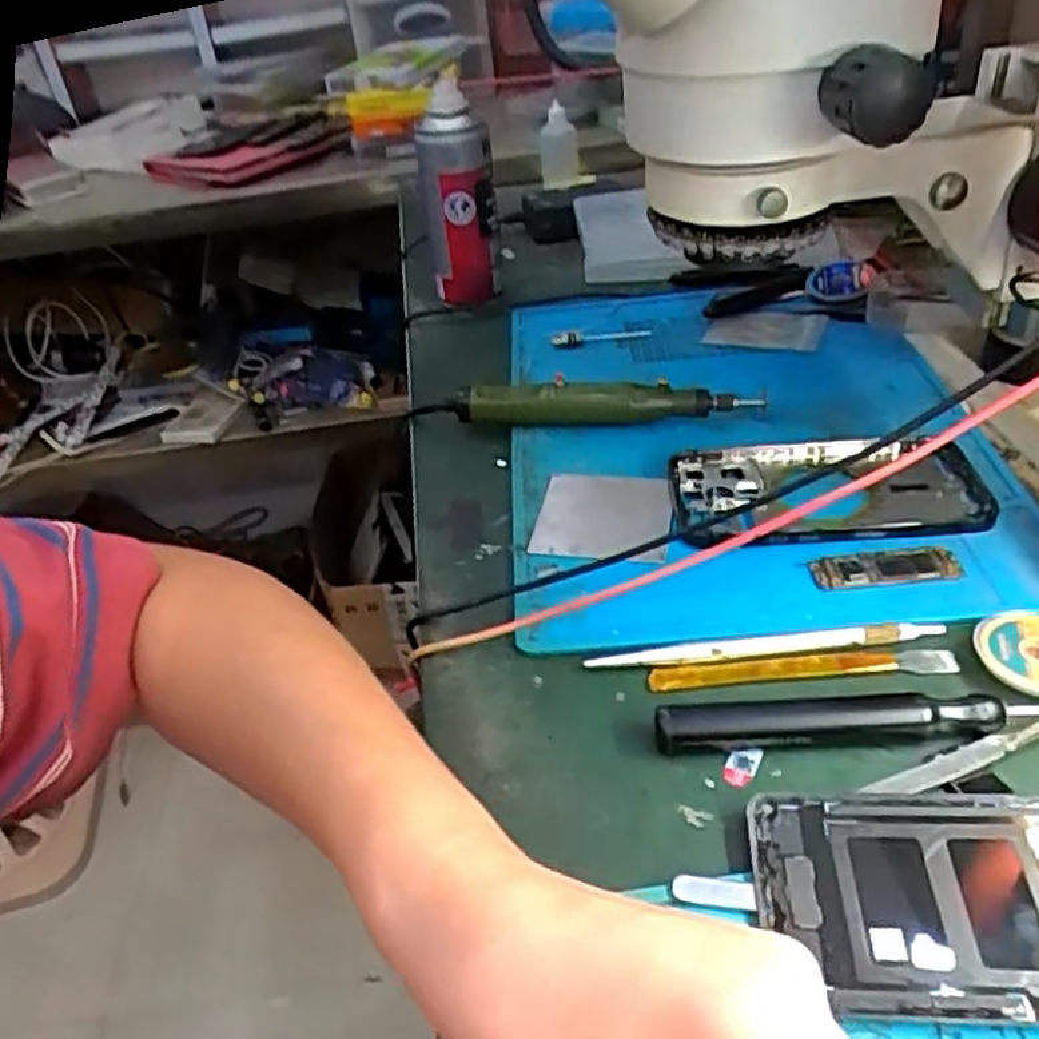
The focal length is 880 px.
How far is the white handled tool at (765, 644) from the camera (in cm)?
36.4
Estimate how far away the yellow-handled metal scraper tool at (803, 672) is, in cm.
35.7
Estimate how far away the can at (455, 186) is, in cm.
64.8
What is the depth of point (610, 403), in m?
0.51
